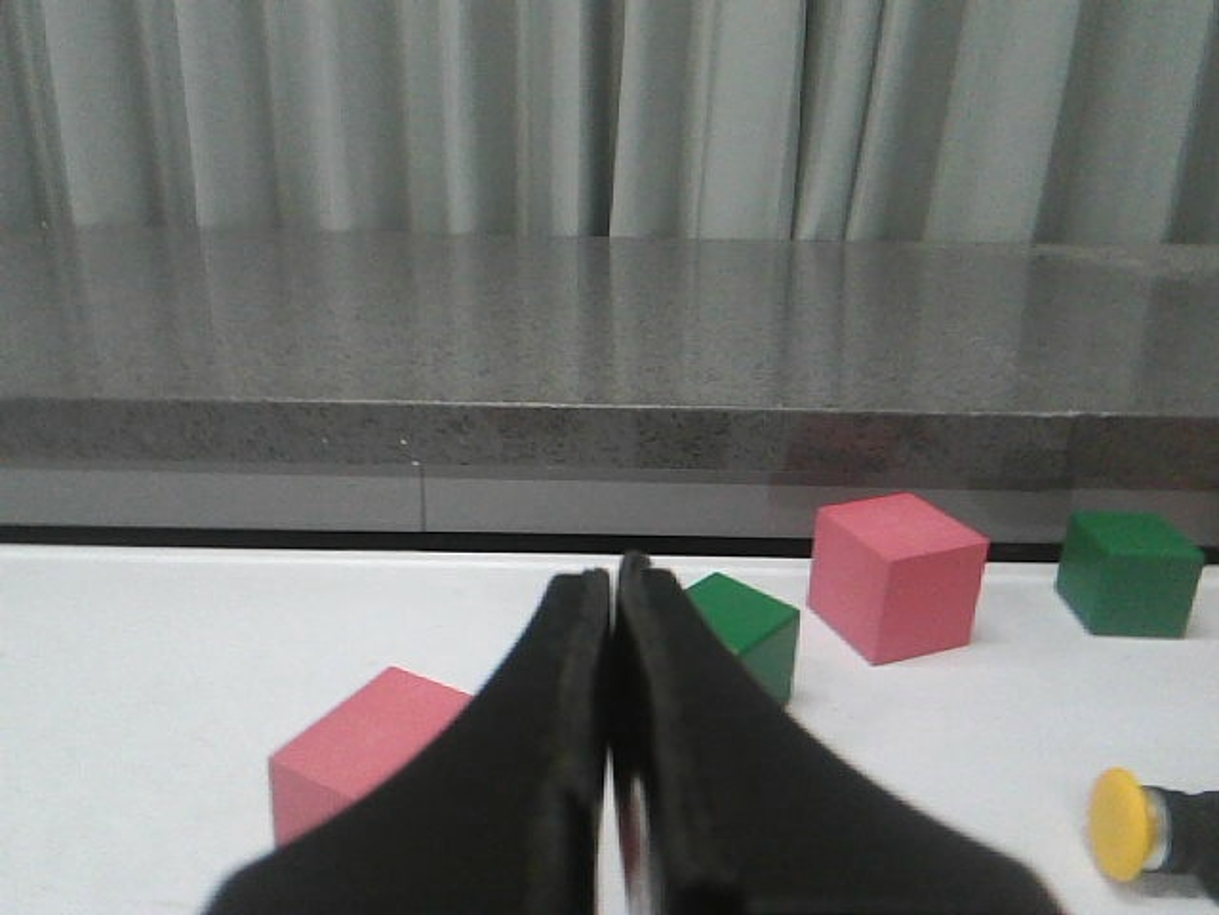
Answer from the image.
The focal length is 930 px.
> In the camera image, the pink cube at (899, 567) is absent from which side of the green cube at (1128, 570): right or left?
right
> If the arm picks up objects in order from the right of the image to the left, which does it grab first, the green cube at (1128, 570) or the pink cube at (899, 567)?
the green cube
